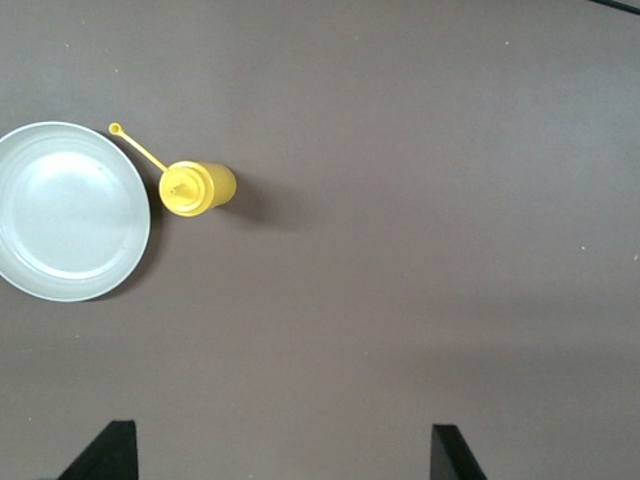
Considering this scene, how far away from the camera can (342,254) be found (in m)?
0.583

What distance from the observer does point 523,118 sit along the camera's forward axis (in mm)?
567

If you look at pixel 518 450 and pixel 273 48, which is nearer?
pixel 273 48

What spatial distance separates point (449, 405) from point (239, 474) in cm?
27.4

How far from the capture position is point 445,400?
0.604 meters

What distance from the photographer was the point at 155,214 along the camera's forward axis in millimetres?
576

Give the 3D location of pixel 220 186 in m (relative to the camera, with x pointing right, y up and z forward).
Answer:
(-0.093, 0.050, 0.470)

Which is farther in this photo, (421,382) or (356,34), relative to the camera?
(421,382)

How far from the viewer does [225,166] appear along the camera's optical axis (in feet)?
1.832

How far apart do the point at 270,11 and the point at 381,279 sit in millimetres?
323

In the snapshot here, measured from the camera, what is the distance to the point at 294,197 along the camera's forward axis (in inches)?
22.62

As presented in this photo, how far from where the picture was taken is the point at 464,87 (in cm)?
56.2

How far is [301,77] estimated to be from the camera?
22.01 inches

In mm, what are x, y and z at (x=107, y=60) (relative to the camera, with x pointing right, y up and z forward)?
(-235, 198, 556)

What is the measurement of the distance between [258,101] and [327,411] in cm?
37.3

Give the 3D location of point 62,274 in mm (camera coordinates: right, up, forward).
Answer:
(-296, -40, 575)

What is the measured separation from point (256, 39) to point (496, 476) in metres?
0.595

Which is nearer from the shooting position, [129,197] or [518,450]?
[129,197]

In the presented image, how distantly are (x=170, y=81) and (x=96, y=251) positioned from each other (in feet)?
0.688

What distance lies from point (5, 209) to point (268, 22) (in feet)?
1.182

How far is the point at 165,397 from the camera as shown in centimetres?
60.3
